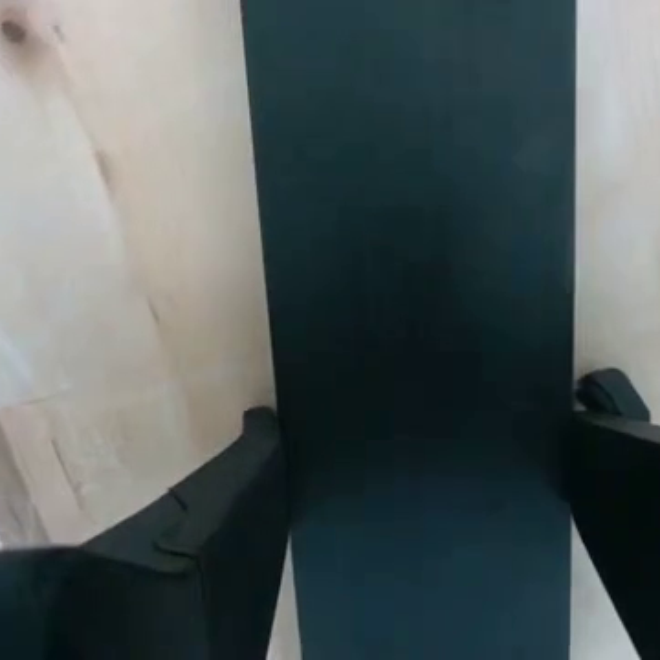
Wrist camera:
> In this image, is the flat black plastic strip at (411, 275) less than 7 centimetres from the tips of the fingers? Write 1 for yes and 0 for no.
1
